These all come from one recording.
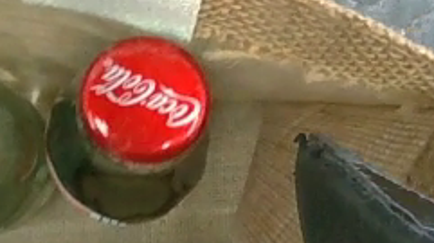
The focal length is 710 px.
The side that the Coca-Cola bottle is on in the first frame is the left.
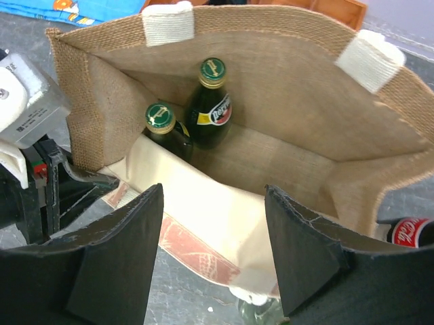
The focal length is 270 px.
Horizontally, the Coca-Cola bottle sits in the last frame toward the right.
